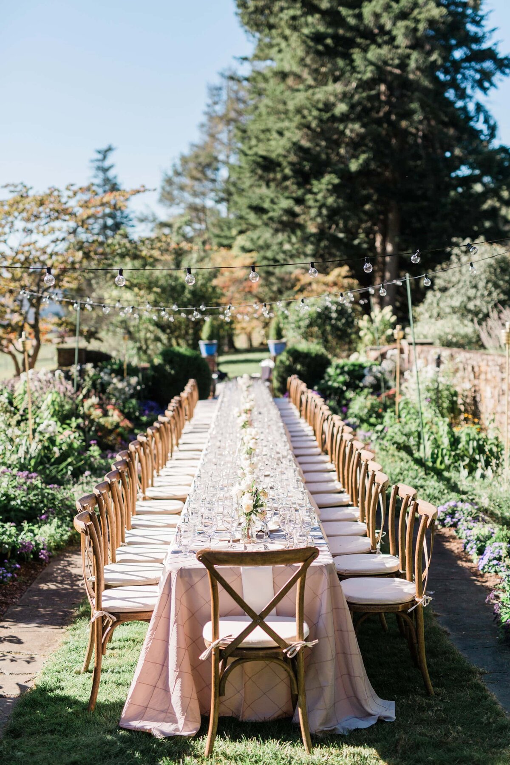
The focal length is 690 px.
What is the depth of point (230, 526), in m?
3.812
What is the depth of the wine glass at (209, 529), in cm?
384.4
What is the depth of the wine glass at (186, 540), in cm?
368.8
